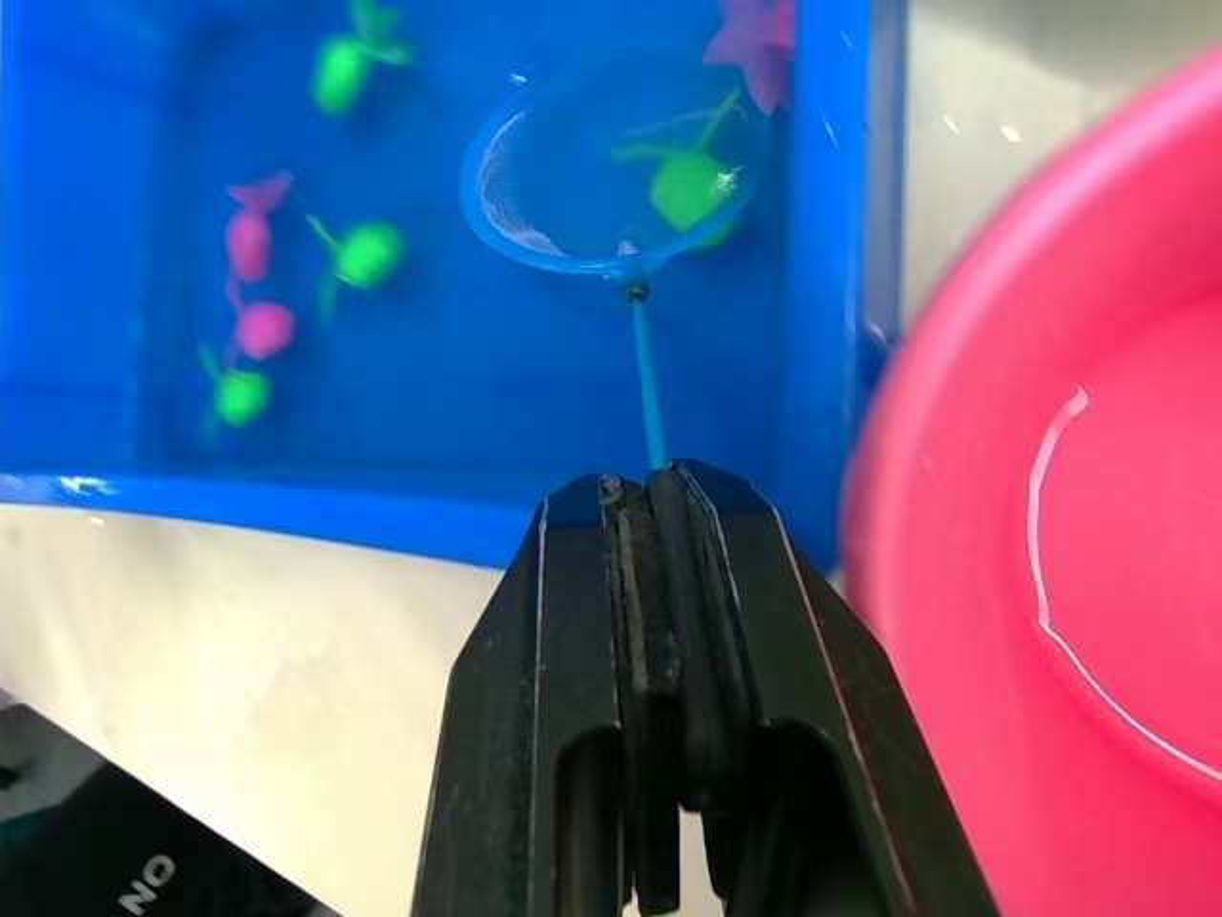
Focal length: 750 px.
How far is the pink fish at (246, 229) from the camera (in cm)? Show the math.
Actual span ≈ 3.2 cm
Endpoints: (235, 272), (260, 182)
Apparent span = √((260 − 235)² + (272 − 182)²) = 93 px
Depth = focal length × actual span / apparent span = 750 × 3.2 / 93 = 25.8 cm
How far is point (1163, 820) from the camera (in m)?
0.13
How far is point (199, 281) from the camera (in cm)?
26.8
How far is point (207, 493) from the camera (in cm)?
17.1
